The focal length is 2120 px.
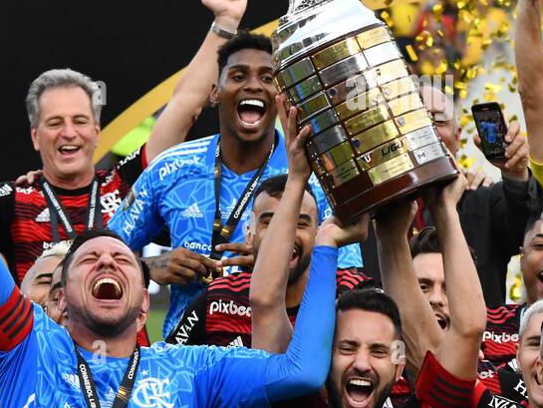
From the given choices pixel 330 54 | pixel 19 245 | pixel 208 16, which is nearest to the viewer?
pixel 330 54

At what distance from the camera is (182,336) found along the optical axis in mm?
6351

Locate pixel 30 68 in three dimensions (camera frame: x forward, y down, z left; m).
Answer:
(8.63, -0.55, 0.97)

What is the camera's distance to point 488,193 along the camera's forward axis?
7.11 m

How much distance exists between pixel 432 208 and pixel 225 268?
1196mm

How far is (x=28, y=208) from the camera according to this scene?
6.97 metres

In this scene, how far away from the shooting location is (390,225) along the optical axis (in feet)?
18.5

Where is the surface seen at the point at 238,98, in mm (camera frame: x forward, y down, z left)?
(6672, -332, 103)

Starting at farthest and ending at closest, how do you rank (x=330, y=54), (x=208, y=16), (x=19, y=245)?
1. (x=208, y=16)
2. (x=19, y=245)
3. (x=330, y=54)

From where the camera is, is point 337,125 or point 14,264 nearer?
point 337,125

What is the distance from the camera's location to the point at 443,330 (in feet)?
20.1

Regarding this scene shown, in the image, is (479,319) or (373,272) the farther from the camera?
(373,272)

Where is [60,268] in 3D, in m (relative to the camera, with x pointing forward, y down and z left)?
(6.08, 0.18, 0.60)

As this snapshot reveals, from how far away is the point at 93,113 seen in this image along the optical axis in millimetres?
7082

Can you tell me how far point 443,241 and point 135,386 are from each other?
88cm

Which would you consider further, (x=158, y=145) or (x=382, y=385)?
(x=158, y=145)

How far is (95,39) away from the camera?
8.72 meters

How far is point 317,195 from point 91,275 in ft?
3.63

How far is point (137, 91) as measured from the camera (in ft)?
28.6

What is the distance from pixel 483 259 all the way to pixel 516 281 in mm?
1678

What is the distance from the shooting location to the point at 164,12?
8742mm

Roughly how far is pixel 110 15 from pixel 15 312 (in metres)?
3.48

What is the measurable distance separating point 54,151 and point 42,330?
5.14 feet
